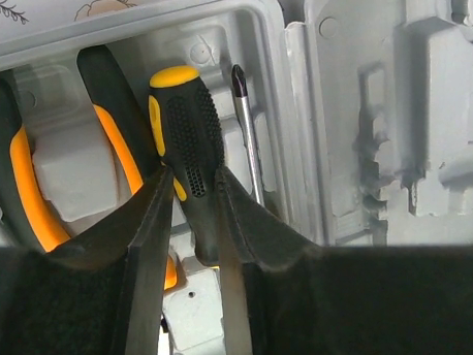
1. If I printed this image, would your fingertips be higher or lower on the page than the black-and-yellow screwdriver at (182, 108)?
lower
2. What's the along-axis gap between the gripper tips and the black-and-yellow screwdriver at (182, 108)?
1.0 centimeters
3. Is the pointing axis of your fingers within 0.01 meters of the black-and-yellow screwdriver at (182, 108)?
no
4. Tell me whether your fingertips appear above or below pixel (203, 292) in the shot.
above
